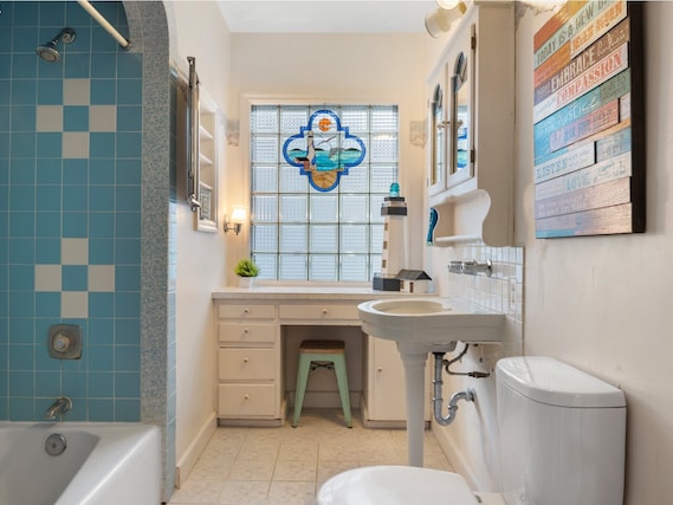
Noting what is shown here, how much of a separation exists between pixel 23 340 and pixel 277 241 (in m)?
1.63

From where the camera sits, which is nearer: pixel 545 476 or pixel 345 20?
pixel 545 476

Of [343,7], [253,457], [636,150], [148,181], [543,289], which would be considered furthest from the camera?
[343,7]

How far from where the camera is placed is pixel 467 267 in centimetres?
184

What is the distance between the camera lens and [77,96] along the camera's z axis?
1.84 meters

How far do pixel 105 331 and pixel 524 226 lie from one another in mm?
1713

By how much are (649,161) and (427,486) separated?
88 cm

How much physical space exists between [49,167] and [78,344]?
78 cm

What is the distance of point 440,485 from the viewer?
1.10 metres

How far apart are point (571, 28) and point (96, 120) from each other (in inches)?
70.2

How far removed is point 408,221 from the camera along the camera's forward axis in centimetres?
299

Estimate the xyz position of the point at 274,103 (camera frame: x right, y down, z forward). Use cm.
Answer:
(-43, -104, 302)

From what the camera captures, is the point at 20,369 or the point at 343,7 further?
the point at 343,7

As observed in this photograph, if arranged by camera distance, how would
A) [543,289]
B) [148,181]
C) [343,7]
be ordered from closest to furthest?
[543,289] → [148,181] → [343,7]

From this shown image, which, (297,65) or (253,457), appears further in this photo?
(297,65)

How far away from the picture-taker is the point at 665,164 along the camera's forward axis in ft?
2.64

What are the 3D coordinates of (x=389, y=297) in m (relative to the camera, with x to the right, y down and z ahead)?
(0.32, 0.27, 2.62)

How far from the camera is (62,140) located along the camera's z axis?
1839mm

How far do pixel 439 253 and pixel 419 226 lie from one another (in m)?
0.45

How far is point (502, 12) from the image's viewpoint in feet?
4.96

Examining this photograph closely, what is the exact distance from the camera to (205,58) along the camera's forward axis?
93.0 inches

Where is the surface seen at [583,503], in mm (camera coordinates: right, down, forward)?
(502, 510, 894)

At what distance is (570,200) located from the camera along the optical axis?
3.51 feet
